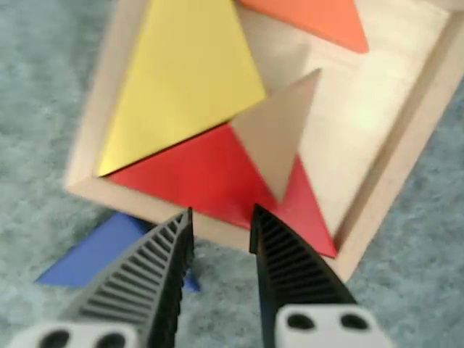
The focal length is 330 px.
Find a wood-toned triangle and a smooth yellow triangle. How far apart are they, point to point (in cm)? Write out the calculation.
Wood-toned triangle: pixel (279, 130), depth ≈ 10.9 cm
Smooth yellow triangle: pixel (189, 80), depth ≈ 10.6 cm
Difference in the image plane ≈ 3.4 cm
Depth difference = 10.9 − 10.6 = 0.3 cm
Distance = √(difference in the image plane² + depth difference²) = √(3.4² + 0.3²) = 3.4 cm
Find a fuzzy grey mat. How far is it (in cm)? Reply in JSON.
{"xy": [43, 87], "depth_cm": 11.3}
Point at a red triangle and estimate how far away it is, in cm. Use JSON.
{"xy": [211, 175], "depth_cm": 11.6}
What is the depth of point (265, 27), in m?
0.108
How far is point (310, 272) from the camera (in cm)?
9.0
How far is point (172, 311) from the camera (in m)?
0.093
